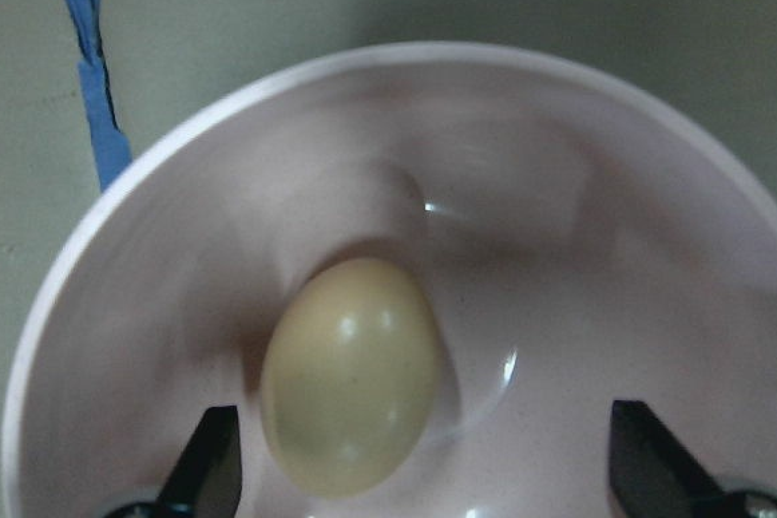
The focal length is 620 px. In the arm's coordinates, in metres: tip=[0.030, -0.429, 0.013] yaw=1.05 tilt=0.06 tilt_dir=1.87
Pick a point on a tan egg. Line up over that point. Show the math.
Tan egg: at (349, 371)
Going straight down, the gripper lands at: (420, 421)
Offset right in the picture: about -0.019 m
Offset up in the picture: about 0.018 m
Picture right, in the arm's axes = (cos(yaw), sin(yaw)) = (cos(1.05), sin(1.05)) = (0.498, 0.867)
Picture up, in the arm's axes = (-sin(yaw), cos(yaw)) = (-0.867, 0.498)
Move = offset right * picture right + offset up * picture up = -0.019 * (0.498, 0.867) + 0.018 * (-0.867, 0.498) = (-0.025, -0.008) m
New position = tip + move = (0.030, -0.429) + (-0.025, -0.008) = (0.005, -0.437) m
Distance to move = sqrt((-0.025)^2 + (-0.008)^2) = 0.026 m
Lined up to begin with (within 0.02 m)? 0.026 >= 0.02, so no
